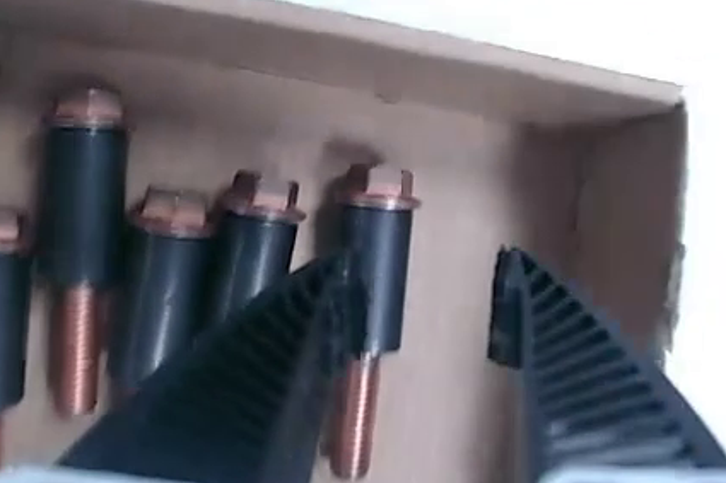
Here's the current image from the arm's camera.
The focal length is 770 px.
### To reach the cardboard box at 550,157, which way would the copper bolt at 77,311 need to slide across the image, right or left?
right

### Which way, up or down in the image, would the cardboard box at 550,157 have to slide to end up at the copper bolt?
down

